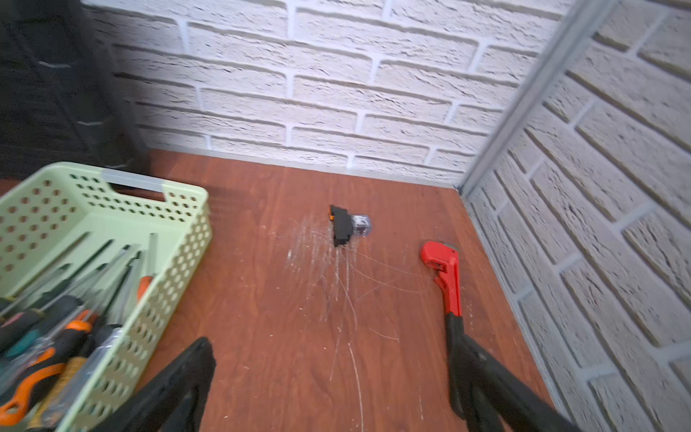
Are my fingertips within 20 cm of the screwdriver at x=149, y=255? Write 1 for yes and 0 for no.
0
